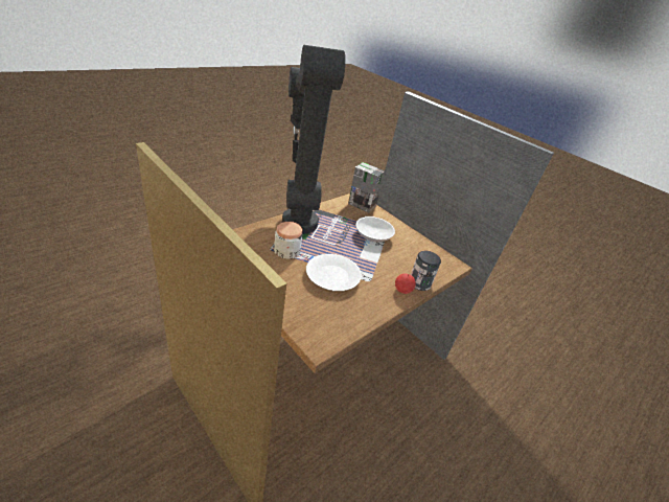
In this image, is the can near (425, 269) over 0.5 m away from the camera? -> Yep
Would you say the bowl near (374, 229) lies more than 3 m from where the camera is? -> Nope
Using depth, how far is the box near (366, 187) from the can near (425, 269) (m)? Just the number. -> 0.48
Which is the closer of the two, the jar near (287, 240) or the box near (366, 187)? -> jar
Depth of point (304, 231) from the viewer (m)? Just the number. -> 1.36
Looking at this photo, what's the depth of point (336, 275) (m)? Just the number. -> 1.21
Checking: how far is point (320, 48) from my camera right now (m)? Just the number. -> 1.01
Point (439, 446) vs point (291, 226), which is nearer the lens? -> point (291, 226)
